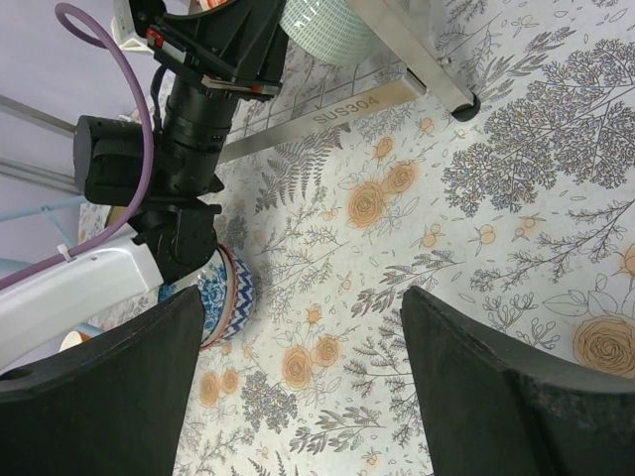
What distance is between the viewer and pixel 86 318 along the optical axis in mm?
360

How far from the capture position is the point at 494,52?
0.352 m

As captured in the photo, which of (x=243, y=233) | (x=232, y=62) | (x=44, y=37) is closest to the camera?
(x=232, y=62)

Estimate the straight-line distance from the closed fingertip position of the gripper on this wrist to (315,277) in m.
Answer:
0.280

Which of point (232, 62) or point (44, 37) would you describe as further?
point (44, 37)

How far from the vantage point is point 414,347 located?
0.439 ft

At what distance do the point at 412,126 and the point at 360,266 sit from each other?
0.443ft

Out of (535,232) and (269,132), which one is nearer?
(535,232)

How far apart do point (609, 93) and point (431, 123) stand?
0.130 m

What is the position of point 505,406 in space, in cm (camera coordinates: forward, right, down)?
(7.4, 3.2, 2.9)

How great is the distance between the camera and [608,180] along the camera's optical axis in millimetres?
278

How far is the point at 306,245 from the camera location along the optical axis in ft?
1.468

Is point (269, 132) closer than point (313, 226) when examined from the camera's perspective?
No

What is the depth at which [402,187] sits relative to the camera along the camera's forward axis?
0.383 metres

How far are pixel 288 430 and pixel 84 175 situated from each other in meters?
0.293

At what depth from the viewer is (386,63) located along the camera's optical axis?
1.399 feet

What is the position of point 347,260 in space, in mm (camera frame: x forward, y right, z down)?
(406, 28, 21)

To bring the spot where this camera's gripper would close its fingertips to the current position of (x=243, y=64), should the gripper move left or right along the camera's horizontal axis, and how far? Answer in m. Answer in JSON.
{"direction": "left", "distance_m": 0.050}

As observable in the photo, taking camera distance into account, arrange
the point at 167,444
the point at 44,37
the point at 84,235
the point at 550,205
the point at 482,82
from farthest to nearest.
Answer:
the point at 84,235 → the point at 44,37 → the point at 482,82 → the point at 550,205 → the point at 167,444

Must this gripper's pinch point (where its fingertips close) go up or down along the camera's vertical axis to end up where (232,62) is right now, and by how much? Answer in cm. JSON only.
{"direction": "up", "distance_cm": 15.5}

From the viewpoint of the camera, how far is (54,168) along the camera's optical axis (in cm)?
97.2

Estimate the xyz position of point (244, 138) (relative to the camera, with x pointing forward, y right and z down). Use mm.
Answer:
(533, -91, -124)

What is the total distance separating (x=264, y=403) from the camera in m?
0.437

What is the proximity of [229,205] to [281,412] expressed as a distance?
0.875 ft

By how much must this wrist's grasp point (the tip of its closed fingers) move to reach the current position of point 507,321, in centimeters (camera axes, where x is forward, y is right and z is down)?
(15.1, 13.7, 3.8)

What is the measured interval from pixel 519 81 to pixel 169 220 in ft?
1.023

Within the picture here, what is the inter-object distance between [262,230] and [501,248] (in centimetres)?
27.2
